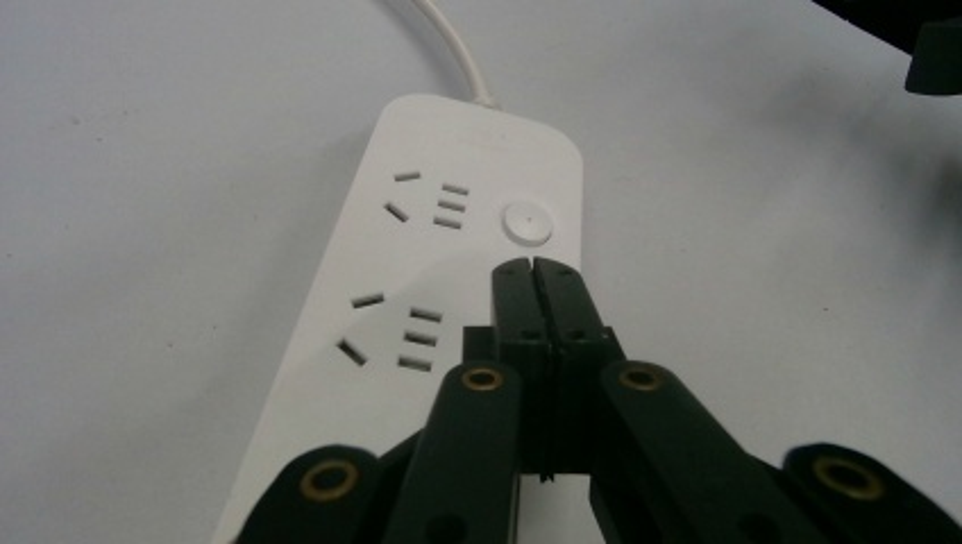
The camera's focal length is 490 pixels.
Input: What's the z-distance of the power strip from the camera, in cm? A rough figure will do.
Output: 14 cm.
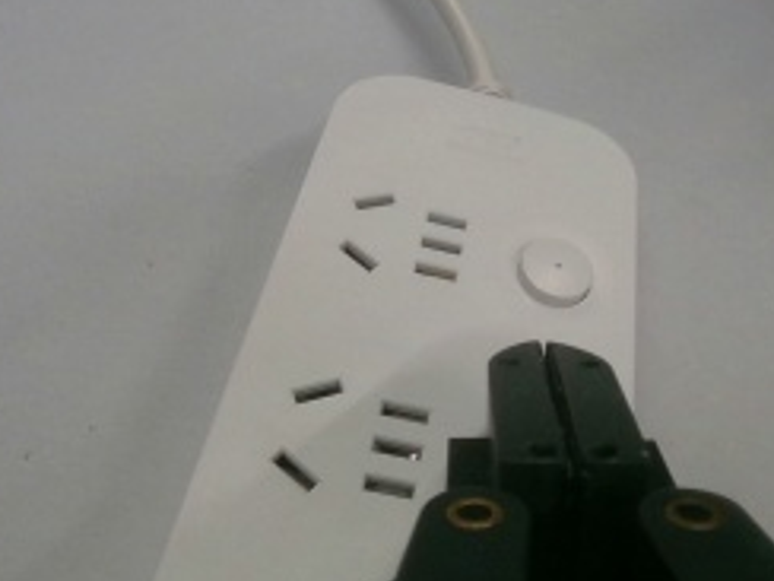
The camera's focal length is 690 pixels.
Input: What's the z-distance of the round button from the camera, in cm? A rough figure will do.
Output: 13 cm.
